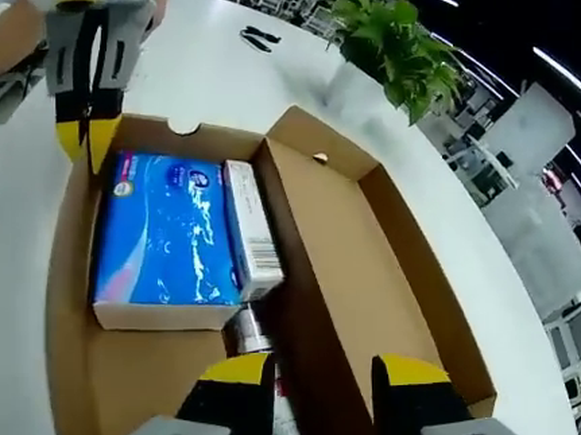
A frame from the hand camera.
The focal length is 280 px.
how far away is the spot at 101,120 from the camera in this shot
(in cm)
Approximately 18.5 centimetres
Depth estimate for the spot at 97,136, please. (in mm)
Approximately 193 millimetres
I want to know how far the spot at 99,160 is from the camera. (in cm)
Approximately 21.5 centimetres
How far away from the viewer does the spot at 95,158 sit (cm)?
Approximately 21.0 centimetres
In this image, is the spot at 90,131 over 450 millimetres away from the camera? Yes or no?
No
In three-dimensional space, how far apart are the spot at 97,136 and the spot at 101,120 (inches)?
Approximately 0.6 inches
